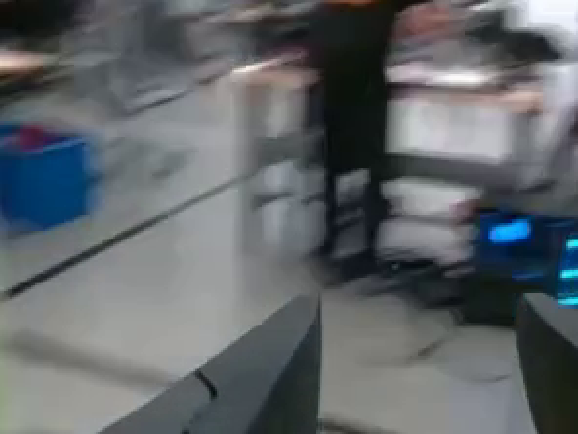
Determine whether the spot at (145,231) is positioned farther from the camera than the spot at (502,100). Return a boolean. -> true
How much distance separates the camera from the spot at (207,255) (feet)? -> 9.3
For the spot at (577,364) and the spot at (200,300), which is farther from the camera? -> spot at (200,300)
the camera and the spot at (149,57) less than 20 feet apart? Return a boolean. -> true
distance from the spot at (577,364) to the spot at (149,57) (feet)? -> 12.9
